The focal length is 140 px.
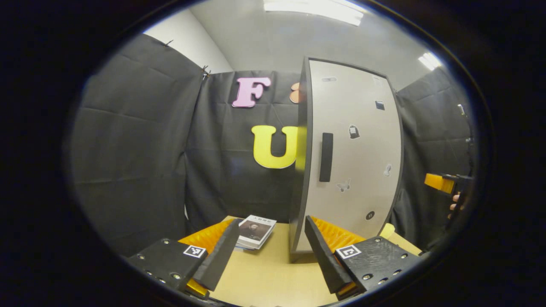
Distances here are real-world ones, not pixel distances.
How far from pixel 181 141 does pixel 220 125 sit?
1.192 ft

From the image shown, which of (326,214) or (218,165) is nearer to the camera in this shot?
(326,214)

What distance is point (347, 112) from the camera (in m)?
0.38

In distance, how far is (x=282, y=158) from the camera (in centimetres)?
103.1

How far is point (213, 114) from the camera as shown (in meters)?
1.07

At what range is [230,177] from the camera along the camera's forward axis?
1.01 m

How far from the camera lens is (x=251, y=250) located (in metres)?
0.57

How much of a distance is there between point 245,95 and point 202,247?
1.29 m

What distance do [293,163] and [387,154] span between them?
27.62 inches

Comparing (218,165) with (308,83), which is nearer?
(308,83)

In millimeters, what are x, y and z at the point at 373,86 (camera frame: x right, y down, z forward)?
(419, -320, 374)

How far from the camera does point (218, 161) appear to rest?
102.0 centimetres

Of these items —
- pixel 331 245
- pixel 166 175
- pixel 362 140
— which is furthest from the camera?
pixel 166 175

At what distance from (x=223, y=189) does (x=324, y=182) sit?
2.798ft

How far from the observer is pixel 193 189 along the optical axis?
927mm

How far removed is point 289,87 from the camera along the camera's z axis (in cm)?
116.2

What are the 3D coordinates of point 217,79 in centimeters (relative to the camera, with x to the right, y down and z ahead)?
(-56.2, -88.6, 113.4)

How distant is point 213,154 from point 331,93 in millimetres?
936

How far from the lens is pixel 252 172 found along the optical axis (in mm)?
1016

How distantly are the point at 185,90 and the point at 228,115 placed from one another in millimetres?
500

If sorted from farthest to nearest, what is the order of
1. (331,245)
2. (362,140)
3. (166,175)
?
(166,175), (362,140), (331,245)

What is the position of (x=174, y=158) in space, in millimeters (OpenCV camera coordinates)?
(-718, 30, 824)

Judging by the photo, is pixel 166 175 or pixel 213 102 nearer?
pixel 166 175
